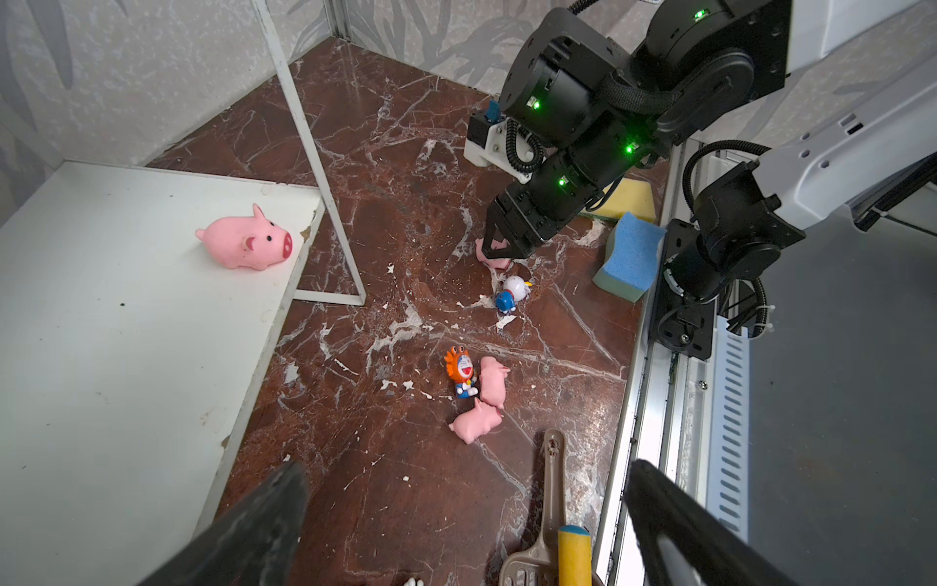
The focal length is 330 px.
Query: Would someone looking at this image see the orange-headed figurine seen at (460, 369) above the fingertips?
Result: yes
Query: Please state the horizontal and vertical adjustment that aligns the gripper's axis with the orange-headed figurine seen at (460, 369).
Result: left by 0.3 cm, down by 13.2 cm
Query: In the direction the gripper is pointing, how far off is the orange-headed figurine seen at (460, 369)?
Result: 20.9 cm
